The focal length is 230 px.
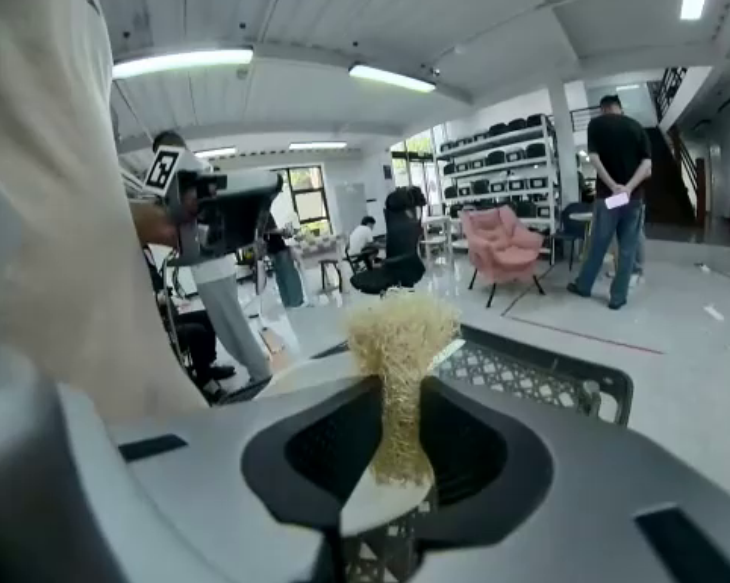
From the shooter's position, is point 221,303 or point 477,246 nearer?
point 221,303

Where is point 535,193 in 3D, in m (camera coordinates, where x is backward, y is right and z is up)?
(-2.366, 2.270, 1.308)

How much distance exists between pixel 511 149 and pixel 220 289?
367.0 centimetres

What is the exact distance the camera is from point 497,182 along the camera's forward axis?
110.26 inches

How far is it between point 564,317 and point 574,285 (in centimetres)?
53.6

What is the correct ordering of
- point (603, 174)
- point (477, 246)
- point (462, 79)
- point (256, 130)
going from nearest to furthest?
point (603, 174) → point (477, 246) → point (462, 79) → point (256, 130)

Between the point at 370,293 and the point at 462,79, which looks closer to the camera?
the point at 370,293

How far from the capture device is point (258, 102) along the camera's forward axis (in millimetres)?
2515

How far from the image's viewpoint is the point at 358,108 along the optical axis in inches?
125.04

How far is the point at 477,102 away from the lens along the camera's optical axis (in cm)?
278.6

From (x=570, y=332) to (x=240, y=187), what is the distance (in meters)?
1.925

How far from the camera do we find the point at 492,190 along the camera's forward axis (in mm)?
2900

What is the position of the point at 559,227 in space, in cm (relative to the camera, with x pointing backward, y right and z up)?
(-236.4, 265.2, 83.3)

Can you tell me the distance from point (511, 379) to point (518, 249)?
198.6 cm

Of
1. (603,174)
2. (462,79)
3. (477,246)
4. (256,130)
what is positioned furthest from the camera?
(256,130)

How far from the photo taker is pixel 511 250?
1.904 meters

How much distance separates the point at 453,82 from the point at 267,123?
10.067ft

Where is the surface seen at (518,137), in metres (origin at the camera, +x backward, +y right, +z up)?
(-2.246, 2.044, 2.105)

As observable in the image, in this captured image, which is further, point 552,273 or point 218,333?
point 552,273

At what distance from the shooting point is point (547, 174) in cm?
214.2

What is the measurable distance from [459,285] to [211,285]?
7.717 ft

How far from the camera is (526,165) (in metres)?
2.347

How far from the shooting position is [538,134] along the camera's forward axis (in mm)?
2035
